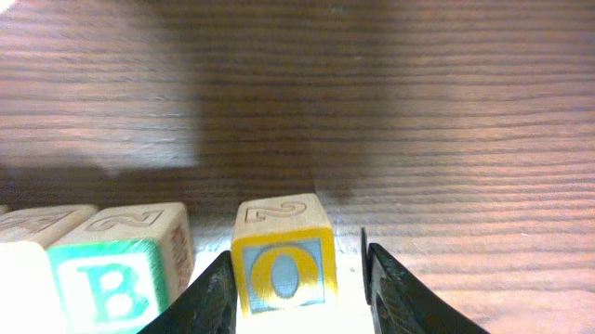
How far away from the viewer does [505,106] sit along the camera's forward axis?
116 millimetres

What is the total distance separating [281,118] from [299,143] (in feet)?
0.037

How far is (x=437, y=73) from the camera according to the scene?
0.363ft

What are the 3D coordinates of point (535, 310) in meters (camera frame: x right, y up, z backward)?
(0.112, -0.067, -0.138)

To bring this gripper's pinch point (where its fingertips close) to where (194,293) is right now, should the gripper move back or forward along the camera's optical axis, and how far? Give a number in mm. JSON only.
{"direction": "back", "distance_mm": 26}

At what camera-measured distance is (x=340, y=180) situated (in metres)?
0.115

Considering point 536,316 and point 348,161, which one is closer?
point 348,161

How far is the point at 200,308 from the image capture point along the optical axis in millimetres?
65

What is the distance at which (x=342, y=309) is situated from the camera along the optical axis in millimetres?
128

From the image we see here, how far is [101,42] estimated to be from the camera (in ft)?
0.319

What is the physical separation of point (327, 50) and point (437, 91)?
0.145 feet

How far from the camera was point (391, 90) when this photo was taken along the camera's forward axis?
0.110 m

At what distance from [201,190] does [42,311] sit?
0.055 m

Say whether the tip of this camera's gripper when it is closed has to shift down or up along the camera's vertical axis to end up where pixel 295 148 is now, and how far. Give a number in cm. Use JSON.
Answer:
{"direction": "up", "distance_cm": 4.1}

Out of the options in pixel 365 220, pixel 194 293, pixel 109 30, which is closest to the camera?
pixel 194 293

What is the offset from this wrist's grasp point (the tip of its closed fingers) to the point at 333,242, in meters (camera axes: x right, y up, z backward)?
(0.012, 0.012, 0.006)

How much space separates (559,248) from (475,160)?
61mm

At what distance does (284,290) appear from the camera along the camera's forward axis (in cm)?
8.8

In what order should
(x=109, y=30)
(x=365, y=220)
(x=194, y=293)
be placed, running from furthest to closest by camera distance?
(x=365, y=220) > (x=109, y=30) > (x=194, y=293)

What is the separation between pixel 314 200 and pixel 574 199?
11.4 centimetres

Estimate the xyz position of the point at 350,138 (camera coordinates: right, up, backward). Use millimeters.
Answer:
(21, 10, -112)

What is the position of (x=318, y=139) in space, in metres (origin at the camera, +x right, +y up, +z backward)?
(0.009, 0.010, -0.111)

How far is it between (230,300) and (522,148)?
0.407ft

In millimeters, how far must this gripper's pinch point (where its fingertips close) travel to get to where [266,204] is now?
27

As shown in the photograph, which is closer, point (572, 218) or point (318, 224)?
point (318, 224)

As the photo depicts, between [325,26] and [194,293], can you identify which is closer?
[194,293]

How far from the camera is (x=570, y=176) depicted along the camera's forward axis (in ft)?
0.411
